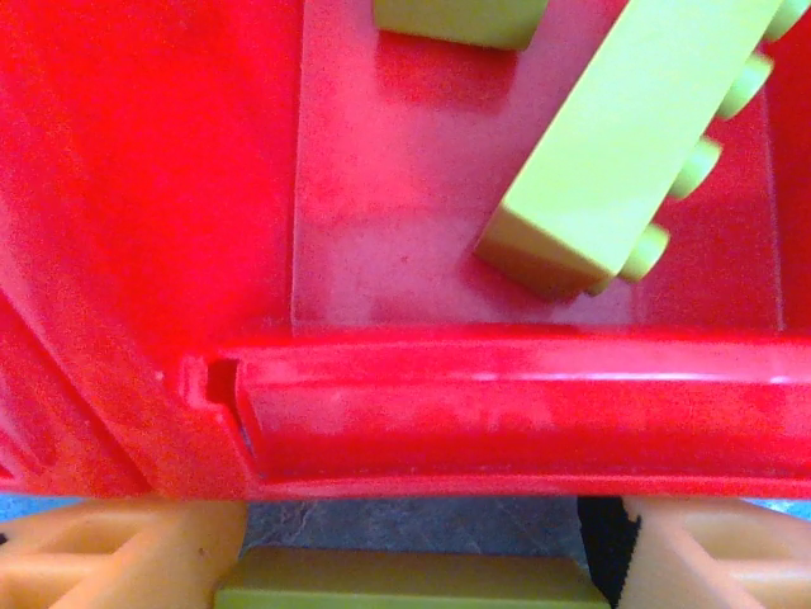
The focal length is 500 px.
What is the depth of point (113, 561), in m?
0.061
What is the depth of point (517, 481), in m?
0.059
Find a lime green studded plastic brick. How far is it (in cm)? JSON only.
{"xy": [274, 577], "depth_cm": 8.4}
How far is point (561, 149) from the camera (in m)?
0.068
